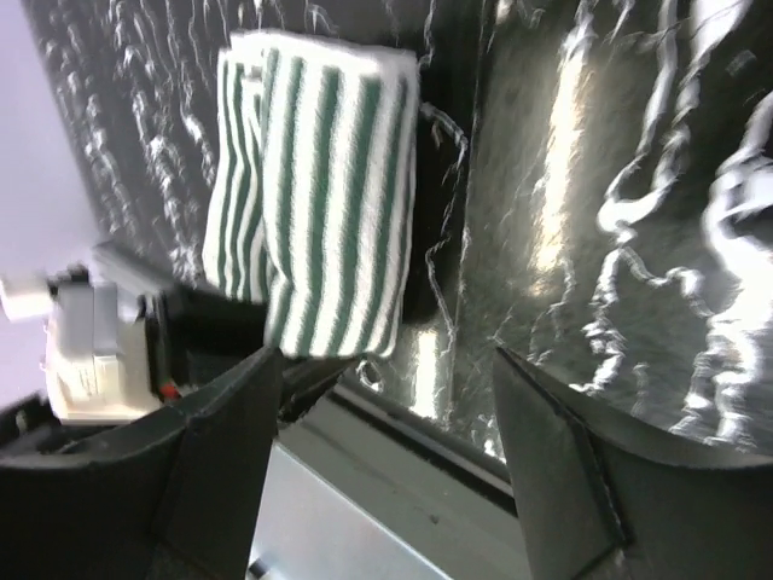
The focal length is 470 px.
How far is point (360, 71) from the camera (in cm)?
18.8
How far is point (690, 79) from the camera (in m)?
0.167
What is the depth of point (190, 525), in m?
0.082
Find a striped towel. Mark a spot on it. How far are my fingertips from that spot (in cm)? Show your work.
Where the fingertips would meet: at (385, 357), depth ≈ 14.9 cm
Striped towel: at (339, 105), depth ≈ 19.6 cm
Forward = object depth − fingertip depth = 19.6 − 14.9 = 4.7 cm
Right of the fingertips ≈ -2.0 cm
Down from the fingertips ≈ -9.8 cm
Distance = √(forward² + right² + down²) = √(4.7² + (-2.0)² + (-9.8)²) = 11.1 cm
